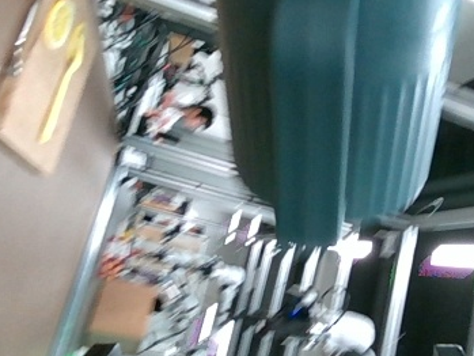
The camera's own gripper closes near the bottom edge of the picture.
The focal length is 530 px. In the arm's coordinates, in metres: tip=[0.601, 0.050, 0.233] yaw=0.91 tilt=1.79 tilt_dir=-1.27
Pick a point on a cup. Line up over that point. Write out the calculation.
Cup: at (330, 53)
Where the gripper would land: left of the image
Error right in the image ≈ 0.080 m
Error up in the image ≈ -0.046 m
Image right, in the arm's axes = (cos(yaw), sin(yaw)) = (cos(0.91), sin(0.91)) = (0.614, 0.790)
Image up, in the arm's axes = (-sin(yaw), cos(yaw)) = (-0.790, 0.614)
Move = error right * image right + error up * image up = 0.080 * (0.614, 0.790) + (-0.046) * (-0.790, 0.614) = (0.085, 0.035) m
Goal = tip + move = (0.601, 0.050) + (0.085, 0.035) = (0.686, 0.085) m
Length of the move = sqrt(0.085^2 + 0.035^2) = 0.092 m
Already lined up (within 0.02 m)? 0.092 >= 0.02, so no
